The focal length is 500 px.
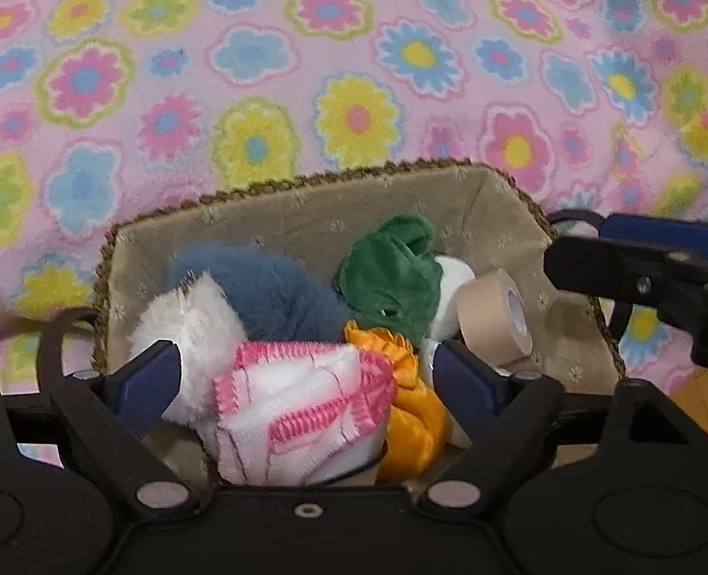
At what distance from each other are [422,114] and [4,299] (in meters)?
0.274

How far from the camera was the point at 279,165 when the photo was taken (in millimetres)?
265

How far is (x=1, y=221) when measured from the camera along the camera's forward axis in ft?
0.723

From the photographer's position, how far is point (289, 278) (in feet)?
0.781

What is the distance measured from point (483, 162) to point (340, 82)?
0.104 m

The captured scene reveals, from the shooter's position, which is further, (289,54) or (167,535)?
(289,54)

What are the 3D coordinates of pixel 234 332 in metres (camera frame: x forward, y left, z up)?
(0.197, 0.048, -0.019)

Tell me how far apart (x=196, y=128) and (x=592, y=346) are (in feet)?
0.795

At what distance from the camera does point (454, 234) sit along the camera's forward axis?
30.1cm

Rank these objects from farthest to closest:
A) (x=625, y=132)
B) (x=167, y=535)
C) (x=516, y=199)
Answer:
(x=625, y=132), (x=516, y=199), (x=167, y=535)

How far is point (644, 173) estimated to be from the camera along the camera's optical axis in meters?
0.298

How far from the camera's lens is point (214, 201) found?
0.248m

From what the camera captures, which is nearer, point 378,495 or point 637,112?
point 378,495

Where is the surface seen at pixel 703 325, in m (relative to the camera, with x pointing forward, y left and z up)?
(0.098, -0.085, -0.012)

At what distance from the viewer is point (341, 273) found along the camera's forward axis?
274 mm

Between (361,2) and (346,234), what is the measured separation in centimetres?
20.1

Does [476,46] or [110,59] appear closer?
[110,59]

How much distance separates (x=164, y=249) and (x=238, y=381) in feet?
0.352

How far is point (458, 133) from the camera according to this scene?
30.0cm

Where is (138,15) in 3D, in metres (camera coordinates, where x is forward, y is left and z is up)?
(0.297, 0.156, 0.198)

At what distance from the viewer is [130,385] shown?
0.108 meters

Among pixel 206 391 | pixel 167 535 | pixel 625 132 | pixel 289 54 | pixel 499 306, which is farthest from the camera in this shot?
pixel 625 132

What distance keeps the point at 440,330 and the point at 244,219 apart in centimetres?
12.0
